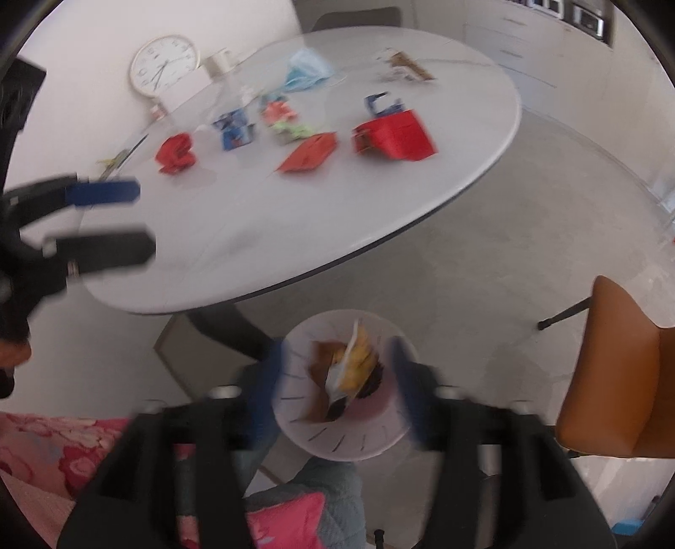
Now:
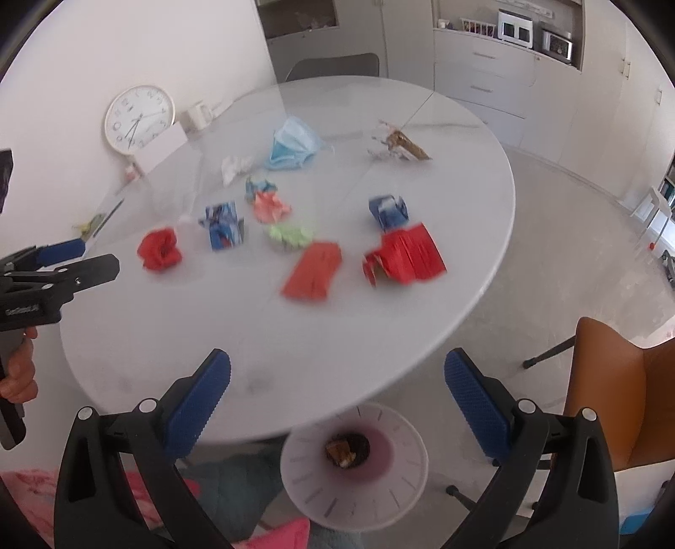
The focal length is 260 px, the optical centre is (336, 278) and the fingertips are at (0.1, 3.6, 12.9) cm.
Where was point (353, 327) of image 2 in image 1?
[340, 194]
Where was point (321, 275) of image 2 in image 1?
[314, 152]
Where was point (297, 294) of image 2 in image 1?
[290, 168]
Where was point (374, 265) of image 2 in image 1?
[363, 141]
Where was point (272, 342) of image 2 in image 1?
[263, 209]
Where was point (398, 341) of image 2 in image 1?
[382, 205]
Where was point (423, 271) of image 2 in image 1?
[412, 151]
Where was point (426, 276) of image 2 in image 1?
[416, 156]
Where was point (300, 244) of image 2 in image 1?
[301, 136]
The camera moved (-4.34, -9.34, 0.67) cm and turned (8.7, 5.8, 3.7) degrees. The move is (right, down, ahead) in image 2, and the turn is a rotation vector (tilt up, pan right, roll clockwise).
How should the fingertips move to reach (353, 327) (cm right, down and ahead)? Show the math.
In image 1: (340, 194)
Lens distortion: small
Without the rotation = (340, 194) rotated by (-8.7, -5.8, -3.7) degrees = (310, 236)
Shift in y = 236 - 327 = -91 px
Pixels from centre = 236 - 278 = -42 px
Depth = (focal length * move down - pixels from centre * move ahead) / shift = (260 * (-9.34) - (-42) * 0.67) / (-91) = (-2428.4 - (-28.14)) / (-91) = -2400.26 / (-91) = 26.4 cm
Right of the camera = (x - centre x) * depth / focal length = (353 - 336) * 26.4 / 260 = 1.7 cm
Down from the camera = (y - centre y) * depth / focal length = (327 - 278) * 26.4 / 260 = 5.0 cm
Offset = (right, down, depth) - fingertips = (1.7, 5.0, 26.4) - (0.1, 3.6, 12.9) = (1.6, 1.4, 13.5) cm
Between the fingers? no
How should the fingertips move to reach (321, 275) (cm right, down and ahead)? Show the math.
In image 1: (314, 152)
Lens distortion: too large to triangulate
Estimated depth ~ 27.3 cm
Right of the camera = (x - centre x) * depth / focal length = (321 - 336) * 27.3 / 260 = -1.6 cm
Down from the camera = (y - centre y) * depth / focal length = (275 - 278) * 27.3 / 260 = -0.3 cm
Offset = (right, down, depth) - fingertips = (-1.6, -0.3, 27.3) - (0.1, 3.6, 12.9) = (-1.7, -3.9, 14.4) cm
Between the fingers? no
